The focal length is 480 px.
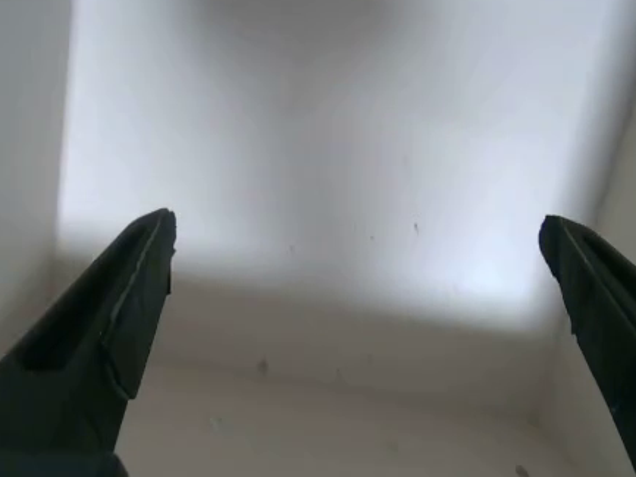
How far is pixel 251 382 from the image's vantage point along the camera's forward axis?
31.1 cm

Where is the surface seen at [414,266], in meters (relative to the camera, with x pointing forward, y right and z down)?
(0.305, 0.062, 0.018)

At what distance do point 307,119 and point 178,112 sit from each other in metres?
0.074

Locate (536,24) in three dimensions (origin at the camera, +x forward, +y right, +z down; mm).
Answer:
(265, 122, -119)

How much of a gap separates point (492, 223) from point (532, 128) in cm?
6.1

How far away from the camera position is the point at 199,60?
270mm

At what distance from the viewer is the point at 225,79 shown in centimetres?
27.3

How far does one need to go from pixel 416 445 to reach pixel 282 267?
0.435 ft

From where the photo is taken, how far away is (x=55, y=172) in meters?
0.276

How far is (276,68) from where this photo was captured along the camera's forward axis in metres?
0.271

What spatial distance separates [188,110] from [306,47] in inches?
2.98

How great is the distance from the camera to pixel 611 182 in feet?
0.898

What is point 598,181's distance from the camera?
11.13 inches

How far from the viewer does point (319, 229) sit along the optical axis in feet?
0.979

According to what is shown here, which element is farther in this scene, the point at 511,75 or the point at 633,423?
the point at 511,75

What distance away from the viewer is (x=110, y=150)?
0.929 ft

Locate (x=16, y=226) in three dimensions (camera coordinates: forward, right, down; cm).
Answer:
(25.0, -15.5, -0.6)

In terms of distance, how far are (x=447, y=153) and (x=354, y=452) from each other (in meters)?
0.180

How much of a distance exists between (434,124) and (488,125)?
0.032 meters
